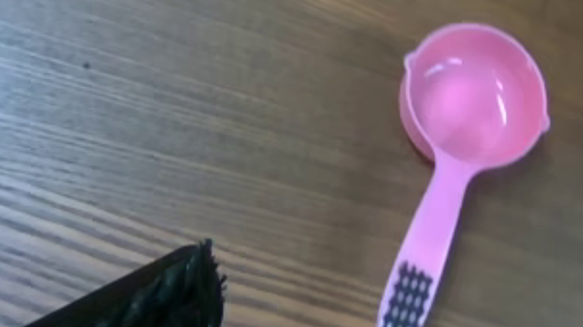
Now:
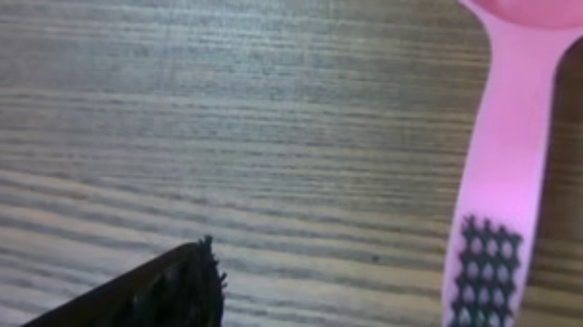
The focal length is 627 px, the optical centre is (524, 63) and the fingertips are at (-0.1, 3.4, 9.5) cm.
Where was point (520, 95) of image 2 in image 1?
[447, 194]
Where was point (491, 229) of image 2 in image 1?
[415, 272]
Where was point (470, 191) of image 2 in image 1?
[407, 247]
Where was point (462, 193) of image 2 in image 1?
[403, 248]
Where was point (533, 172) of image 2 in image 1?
[446, 244]
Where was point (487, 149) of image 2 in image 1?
[422, 223]
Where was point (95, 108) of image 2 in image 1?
[135, 159]
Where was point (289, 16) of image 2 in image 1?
[291, 127]
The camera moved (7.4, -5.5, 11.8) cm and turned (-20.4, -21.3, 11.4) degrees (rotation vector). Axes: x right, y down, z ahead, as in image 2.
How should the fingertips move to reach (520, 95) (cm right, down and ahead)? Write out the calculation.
Same point in image 1: (447, 194)
Lens distortion: small
Without the rotation = (447, 194) rotated by (20.4, 21.3, -11.4) degrees = (690, -44)
Shift in x = 690 - 520 = 170 px
Pixels from centre = 690 - 524 = 166 px
Depth = (focal length * move right - pixels from centre * move ahead) / shift = (627 * 7.4 - 166 * 11.8) / 170 = (4639.8 - 1958.8) / 170 = 2681 / 170 = 15.8 cm
Right of the camera = (x - centre x) * depth / focal length = (520 - 524) * 15.8 / 627 = -0.1 cm
Down from the camera = (y - centre y) * depth / focal length = (95 - 63) * 15.8 / 627 = 0.8 cm
From the fingertips = (right, down, depth) - fingertips = (-0.1, 0.8, 15.8) - (-0.1, 3.4, 9.5) = (0.0, -2.6, 6.3) cm
Between the fingers? no
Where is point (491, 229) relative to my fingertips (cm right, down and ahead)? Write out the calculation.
Same point in image 1: (415, 272)
Lens distortion: small
Without the rotation = (415, 272) rotated by (20.4, 21.3, -11.4) degrees = (671, 35)
Shift in y = 35 - 229 = -194 px
Pixels from centre = 35 - 63 = -28 px
Depth = (focal length * move down - pixels from centre * move ahead) / shift = (627 * (-5.5) - (-28) * 11.8) / (-194) = (-3448.5 - (-330.4)) / (-194) = -3118.1 / (-194) = 16.1 cm
Right of the camera = (x - centre x) * depth / focal length = (491 - 524) * 16.1 / 627 = -0.8 cm
Down from the camera = (y - centre y) * depth / focal length = (229 - 63) * 16.1 / 627 = 4.3 cm
From the fingertips = (right, down, depth) - fingertips = (-0.8, 4.3, 16.1) - (-0.1, 3.4, 9.5) = (-0.7, 0.9, 6.6) cm
Between the fingers? no
